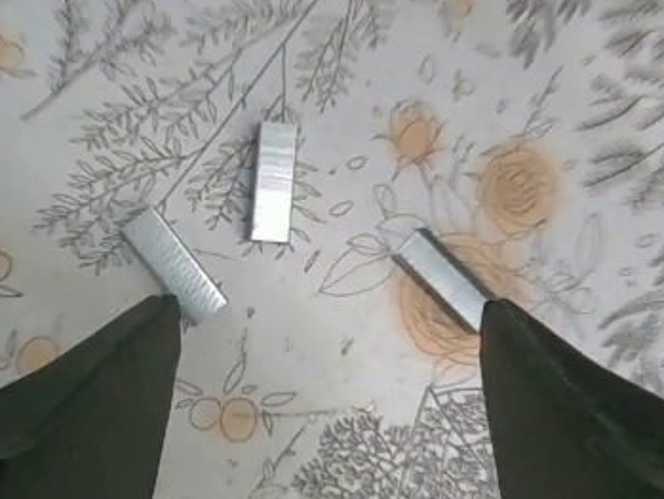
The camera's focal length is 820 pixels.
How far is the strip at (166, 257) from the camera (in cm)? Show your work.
Real size ≈ 3.6 cm
Edge pixels: (135, 217), (210, 313)
Apparent size = √((210 − 135)² + (313 − 217)²) = 122 px
Distance = focal length × real size / apparent size = 820 × 3.6 / 122 = 24.2 cm
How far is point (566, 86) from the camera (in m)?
0.276
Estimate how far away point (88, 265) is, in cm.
24.1
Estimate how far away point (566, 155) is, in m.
0.272
